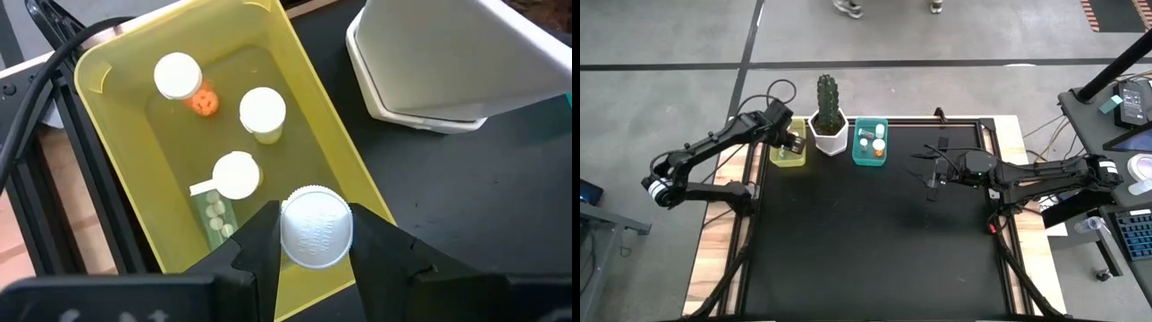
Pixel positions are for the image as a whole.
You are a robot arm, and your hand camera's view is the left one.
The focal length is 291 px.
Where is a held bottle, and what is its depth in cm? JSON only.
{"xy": [318, 227], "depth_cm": 9.2}
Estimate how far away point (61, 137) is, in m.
0.24
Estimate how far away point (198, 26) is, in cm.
20.0
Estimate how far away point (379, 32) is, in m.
0.18
